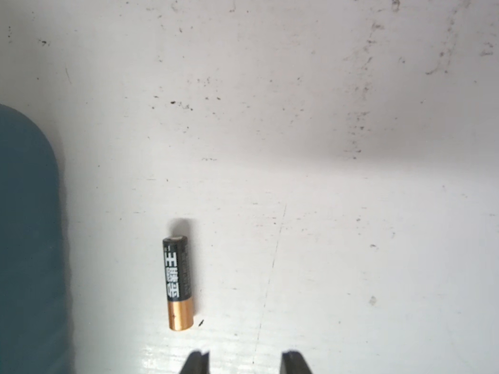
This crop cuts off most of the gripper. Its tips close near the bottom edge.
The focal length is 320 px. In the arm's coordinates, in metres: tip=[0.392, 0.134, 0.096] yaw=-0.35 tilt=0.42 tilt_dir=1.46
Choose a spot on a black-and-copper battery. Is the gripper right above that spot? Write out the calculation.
Black-and-copper battery: pixel (180, 304)
Spot straight below the gripper: (254, 274)
Gap right in the image ~ -0.040 m
Gap up in the image ~ -0.013 m
Image right, in the arm's axes = (cos(yaw), sin(yaw)) = (cos(-0.35), sin(-0.35)) = (0.939, -0.343)
Image up, in the arm's axes = (-sin(yaw), cos(yaw)) = (0.343, 0.939)
Move = gap right * image right + gap up * image up = -0.040 * (0.939, -0.343) + (-0.013) * (0.343, 0.939) = (-0.042, 0.002) m
New position = tip + move = (0.392, 0.134) + (-0.042, 0.002) = (0.350, 0.136) m
Length of the move = sqrt((-0.042)**2 + 0.002**2) = 0.042 m
Lined up (within 0.02 m)? 0.042 >= 0.02, so no
